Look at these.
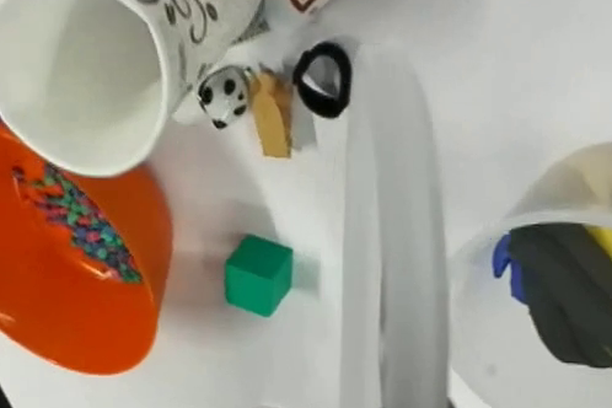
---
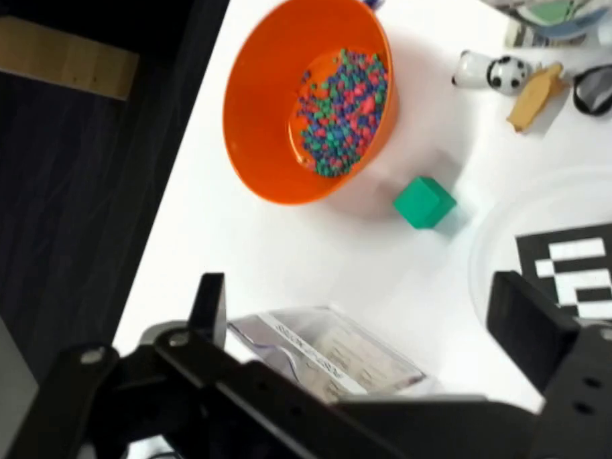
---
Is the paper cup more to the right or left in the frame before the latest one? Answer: left
